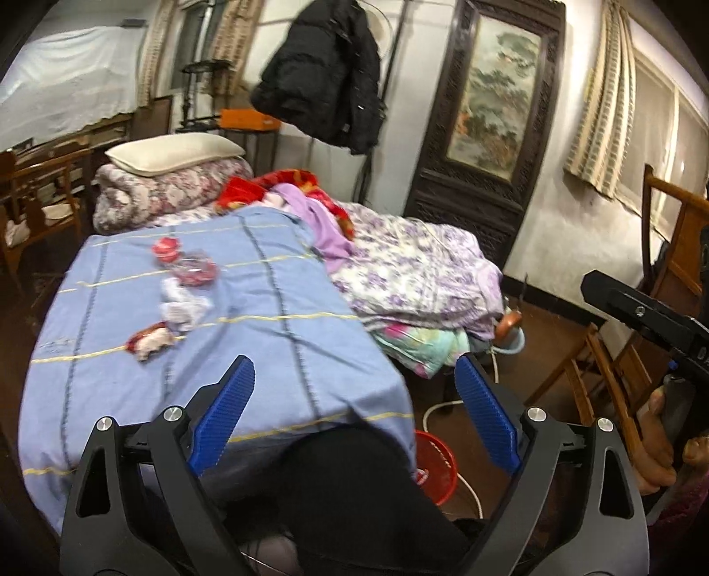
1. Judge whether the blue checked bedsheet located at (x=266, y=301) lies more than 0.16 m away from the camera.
Yep
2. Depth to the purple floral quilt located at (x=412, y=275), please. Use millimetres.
721 mm
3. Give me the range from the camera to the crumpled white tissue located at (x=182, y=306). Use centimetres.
27.9 cm
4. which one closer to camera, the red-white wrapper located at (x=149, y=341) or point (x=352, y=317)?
The red-white wrapper located at (x=149, y=341)
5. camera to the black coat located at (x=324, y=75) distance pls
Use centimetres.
76.4 cm
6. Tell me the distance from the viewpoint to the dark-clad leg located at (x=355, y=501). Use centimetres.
20.3 cm
